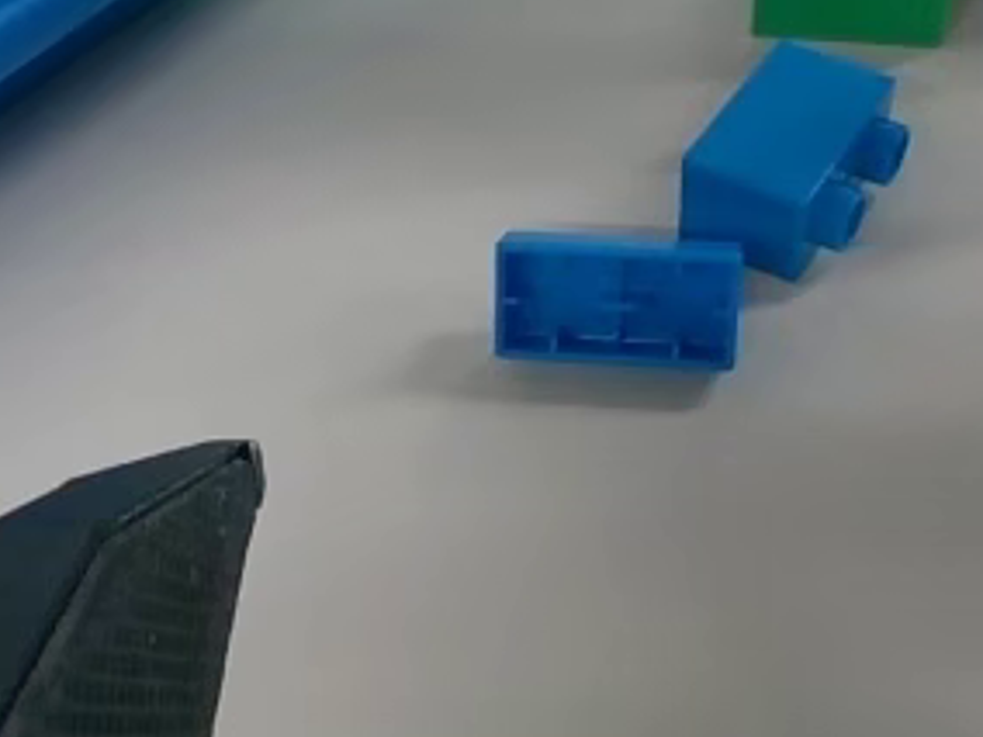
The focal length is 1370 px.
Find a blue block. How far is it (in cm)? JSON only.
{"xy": [790, 150], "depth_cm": 18.5}
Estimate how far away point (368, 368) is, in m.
0.18
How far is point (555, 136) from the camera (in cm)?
21.3
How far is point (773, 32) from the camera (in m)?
0.23
